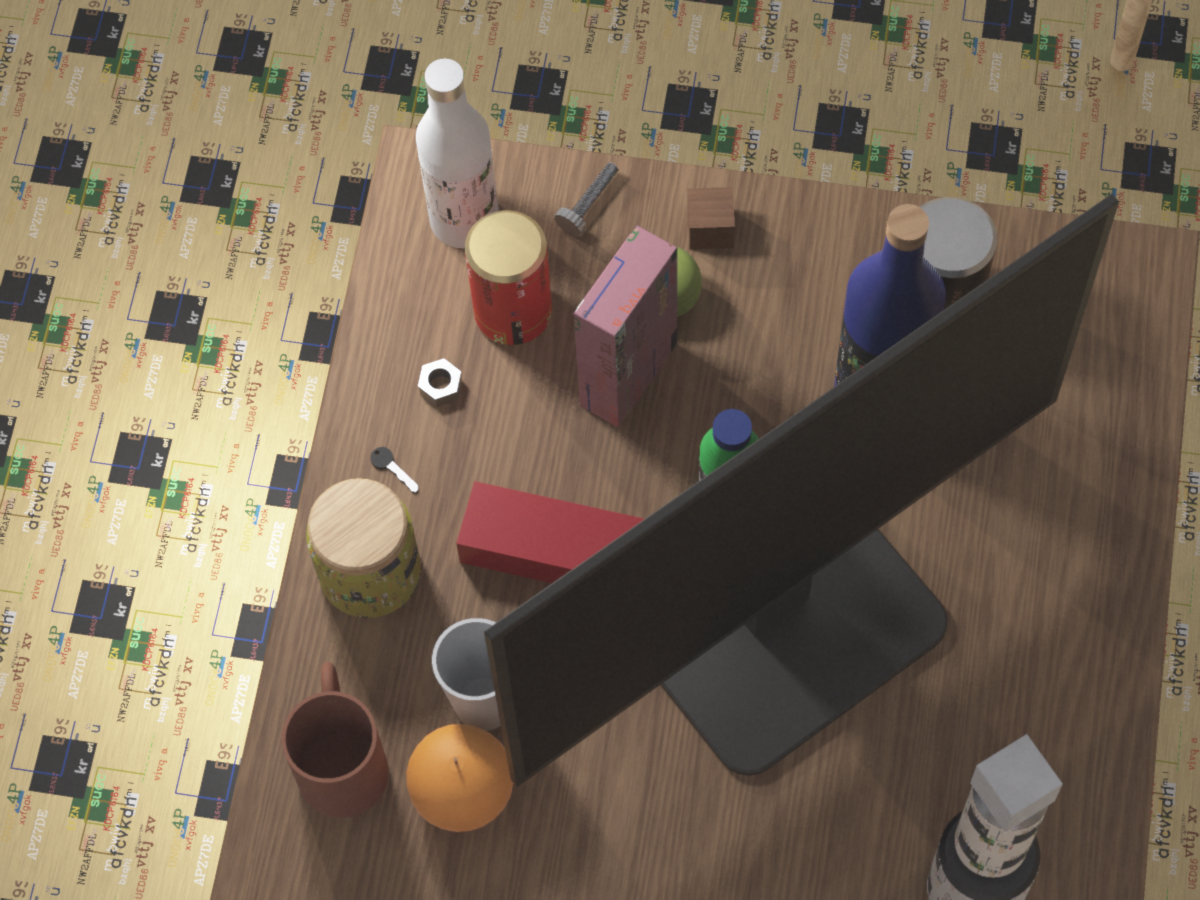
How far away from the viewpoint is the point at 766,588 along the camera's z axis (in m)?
2.023

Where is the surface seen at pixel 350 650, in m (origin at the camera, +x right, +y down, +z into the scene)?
(-0.200, 0.161, 2.164)

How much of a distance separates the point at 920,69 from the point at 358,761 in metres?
1.406

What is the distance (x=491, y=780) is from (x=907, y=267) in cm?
49.8

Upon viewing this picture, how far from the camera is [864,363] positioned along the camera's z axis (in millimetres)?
2115

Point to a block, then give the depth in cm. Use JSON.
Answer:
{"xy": [533, 532], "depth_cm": 215.6}

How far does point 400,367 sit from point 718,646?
0.365 m

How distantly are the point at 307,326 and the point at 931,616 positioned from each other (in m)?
1.139

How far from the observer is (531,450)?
223.1 cm

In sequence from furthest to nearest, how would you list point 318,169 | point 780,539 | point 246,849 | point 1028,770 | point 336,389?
1. point 318,169
2. point 336,389
3. point 246,849
4. point 780,539
5. point 1028,770

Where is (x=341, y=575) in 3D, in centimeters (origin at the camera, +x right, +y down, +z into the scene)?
(-20.1, 9.7, 209.6)

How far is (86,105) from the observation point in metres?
3.208

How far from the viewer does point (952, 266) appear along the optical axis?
2168mm

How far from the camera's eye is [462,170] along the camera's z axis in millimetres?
2189

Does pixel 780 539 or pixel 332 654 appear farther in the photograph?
pixel 332 654

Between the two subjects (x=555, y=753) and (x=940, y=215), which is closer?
(x=555, y=753)

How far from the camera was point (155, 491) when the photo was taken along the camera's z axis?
300.5 centimetres

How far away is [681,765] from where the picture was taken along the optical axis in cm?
211.9

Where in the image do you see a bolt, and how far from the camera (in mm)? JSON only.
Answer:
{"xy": [576, 215], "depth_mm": 2288}
